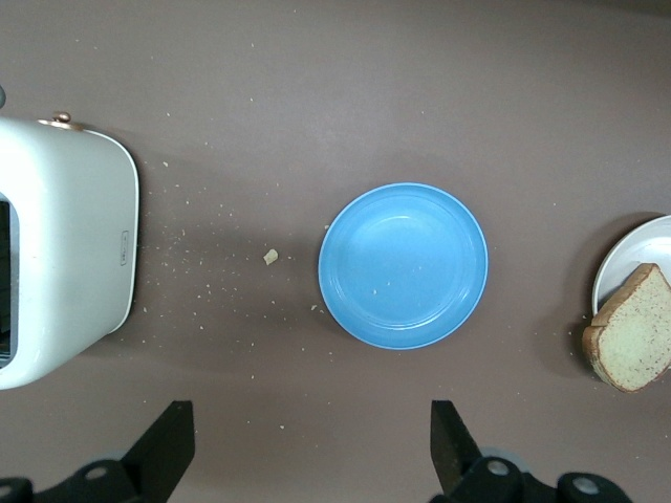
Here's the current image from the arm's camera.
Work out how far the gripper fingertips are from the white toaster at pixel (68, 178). About 293 millimeters from the white toaster at pixel (68, 178).
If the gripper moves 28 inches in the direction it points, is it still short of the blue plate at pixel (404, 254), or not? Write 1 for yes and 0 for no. 0
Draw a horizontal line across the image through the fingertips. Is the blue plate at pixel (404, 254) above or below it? The blue plate at pixel (404, 254) appears above the fingertips in the image.
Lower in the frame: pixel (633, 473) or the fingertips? In the frame, pixel (633, 473) appears lower than the fingertips.
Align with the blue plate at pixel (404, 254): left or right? It's right for the blue plate at pixel (404, 254).
